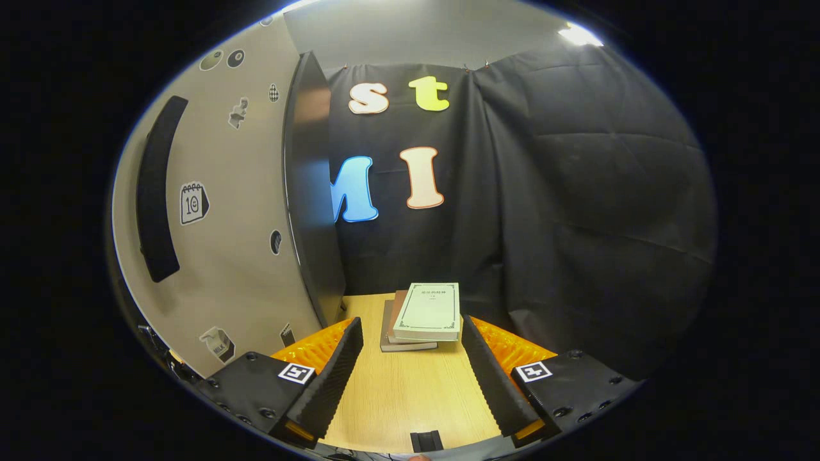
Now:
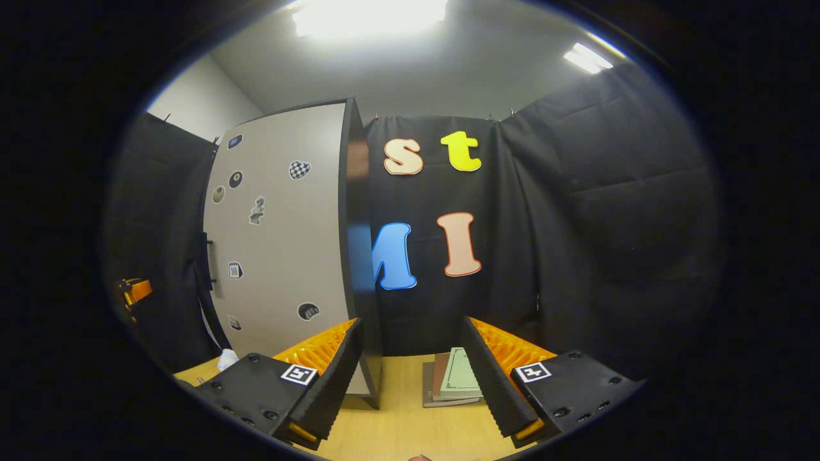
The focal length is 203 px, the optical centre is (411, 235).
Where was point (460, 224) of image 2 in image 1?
[423, 158]
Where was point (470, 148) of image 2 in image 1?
[439, 91]
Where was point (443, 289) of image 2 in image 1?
[405, 221]
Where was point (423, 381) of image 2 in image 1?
[383, 321]
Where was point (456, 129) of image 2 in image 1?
[426, 75]
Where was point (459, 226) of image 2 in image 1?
[422, 160]
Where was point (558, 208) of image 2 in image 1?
[526, 149]
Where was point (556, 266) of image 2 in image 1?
[521, 205]
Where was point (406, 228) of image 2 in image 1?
[368, 161]
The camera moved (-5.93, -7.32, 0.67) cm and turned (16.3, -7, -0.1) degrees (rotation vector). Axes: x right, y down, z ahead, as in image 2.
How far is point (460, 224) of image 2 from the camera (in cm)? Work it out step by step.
Match in image 1: (423, 158)
Lens distortion: too large to triangulate
Estimated depth ≈ 86.6 cm
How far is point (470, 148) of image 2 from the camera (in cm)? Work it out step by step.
Match in image 1: (439, 91)
Lens distortion: too large to triangulate
Estimated depth ≈ 93.5 cm
